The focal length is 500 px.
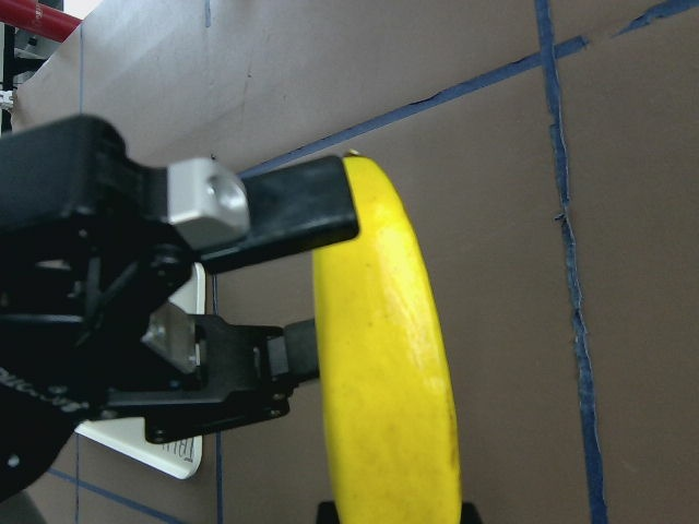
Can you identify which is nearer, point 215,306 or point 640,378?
point 640,378

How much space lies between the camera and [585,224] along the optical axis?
32.0cm

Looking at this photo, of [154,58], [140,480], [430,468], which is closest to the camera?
[430,468]

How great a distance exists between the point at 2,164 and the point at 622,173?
0.313 meters

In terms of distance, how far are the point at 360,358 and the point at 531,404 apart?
25.3cm

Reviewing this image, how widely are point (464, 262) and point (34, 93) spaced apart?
109.1cm

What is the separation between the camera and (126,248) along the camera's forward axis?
0.123 metres

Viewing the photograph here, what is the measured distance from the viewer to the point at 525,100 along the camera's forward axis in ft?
1.150

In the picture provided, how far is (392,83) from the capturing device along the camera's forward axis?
42.9 cm

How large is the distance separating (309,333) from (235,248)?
9.5 cm

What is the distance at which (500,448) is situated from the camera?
34.8cm

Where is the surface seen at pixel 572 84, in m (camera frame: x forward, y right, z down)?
(0.330, 0.145, -0.115)

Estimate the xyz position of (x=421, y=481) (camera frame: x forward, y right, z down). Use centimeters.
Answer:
(11.7, 1.6, 5.1)

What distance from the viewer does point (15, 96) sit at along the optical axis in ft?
3.806

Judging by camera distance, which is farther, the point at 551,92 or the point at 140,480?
the point at 140,480

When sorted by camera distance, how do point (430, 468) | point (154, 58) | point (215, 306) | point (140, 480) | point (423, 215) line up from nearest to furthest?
point (430, 468), point (423, 215), point (215, 306), point (140, 480), point (154, 58)

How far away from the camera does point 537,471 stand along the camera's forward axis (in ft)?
1.085

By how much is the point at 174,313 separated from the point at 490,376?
0.802ft

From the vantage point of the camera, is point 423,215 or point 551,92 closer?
point 551,92

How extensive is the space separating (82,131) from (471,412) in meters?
0.322

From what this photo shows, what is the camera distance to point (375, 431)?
0.120m

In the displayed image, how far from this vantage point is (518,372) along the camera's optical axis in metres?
0.343

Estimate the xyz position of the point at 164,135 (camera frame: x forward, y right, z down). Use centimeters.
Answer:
(68.5, -25.3, -16.9)
